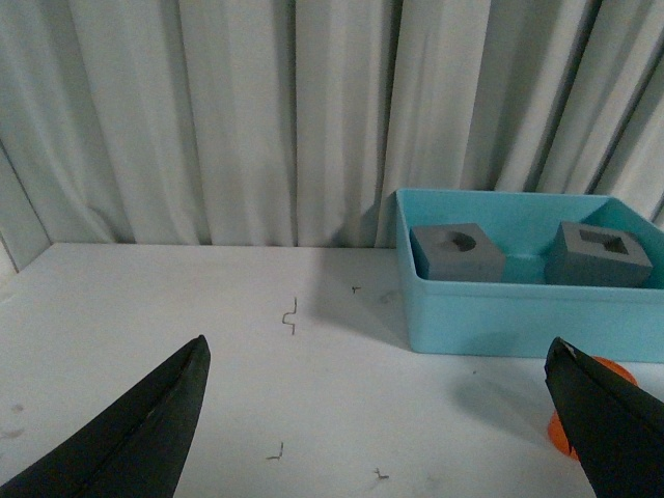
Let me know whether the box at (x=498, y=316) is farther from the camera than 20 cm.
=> yep
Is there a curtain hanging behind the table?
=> Yes
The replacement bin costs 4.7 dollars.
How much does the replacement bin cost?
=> 4.7 dollars
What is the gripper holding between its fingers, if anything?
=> Nothing
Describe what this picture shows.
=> An open gripper with two black fingers is over a white table with a blue open-topped bin holding two grey blocks with holes, an orange object partly hidden by the right finger, and pale curtains behind.
